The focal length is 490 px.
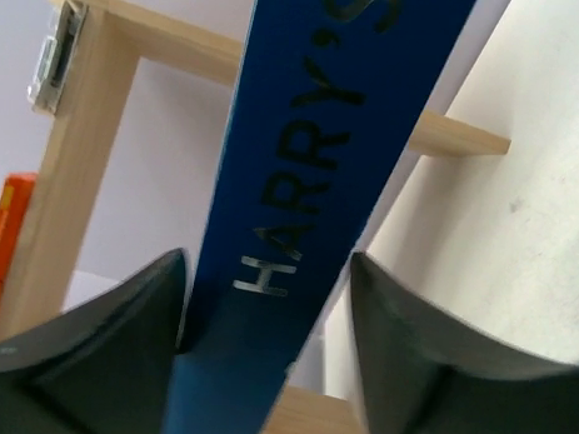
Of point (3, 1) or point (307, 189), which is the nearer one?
point (307, 189)

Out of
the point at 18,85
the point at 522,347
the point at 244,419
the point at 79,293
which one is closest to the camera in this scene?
the point at 244,419

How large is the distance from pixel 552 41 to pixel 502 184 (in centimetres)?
14.7

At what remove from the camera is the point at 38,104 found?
17.03 inches

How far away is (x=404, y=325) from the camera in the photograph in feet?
0.288

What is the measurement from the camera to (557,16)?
47.5 cm

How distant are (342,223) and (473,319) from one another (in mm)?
406

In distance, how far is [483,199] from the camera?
1.685 ft

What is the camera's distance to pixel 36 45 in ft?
2.160

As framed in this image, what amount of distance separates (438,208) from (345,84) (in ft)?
1.804

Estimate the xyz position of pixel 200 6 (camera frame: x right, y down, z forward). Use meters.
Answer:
(-0.113, -0.268, 0.616)

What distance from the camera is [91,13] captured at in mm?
432

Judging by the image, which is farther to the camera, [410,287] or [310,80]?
[410,287]

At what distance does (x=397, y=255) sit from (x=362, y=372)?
1.904 ft

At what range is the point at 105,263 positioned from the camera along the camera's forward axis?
0.880m

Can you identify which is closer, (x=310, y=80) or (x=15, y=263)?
(x=310, y=80)

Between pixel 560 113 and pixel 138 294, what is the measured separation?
1.428ft

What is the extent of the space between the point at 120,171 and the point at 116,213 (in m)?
0.081

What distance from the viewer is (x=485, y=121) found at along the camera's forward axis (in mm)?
556

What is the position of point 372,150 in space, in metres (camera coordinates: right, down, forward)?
(0.016, -0.013, 0.096)

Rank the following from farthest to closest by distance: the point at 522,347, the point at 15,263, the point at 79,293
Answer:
the point at 79,293
the point at 15,263
the point at 522,347

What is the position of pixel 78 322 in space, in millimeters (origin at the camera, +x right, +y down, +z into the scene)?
(-38, 19, 88)

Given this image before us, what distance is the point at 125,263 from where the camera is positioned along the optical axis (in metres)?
0.877
